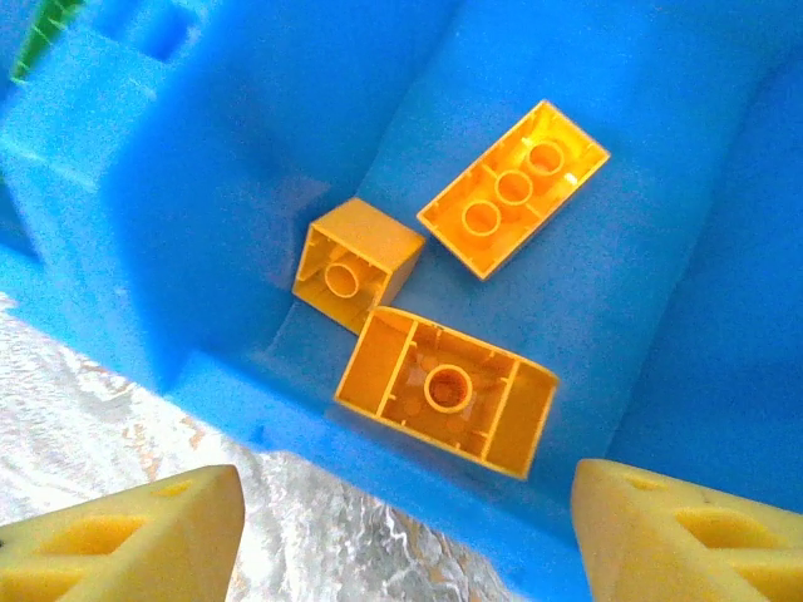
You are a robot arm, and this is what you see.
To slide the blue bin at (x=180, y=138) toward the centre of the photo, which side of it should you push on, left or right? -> left
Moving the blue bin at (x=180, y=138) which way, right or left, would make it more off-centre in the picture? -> left
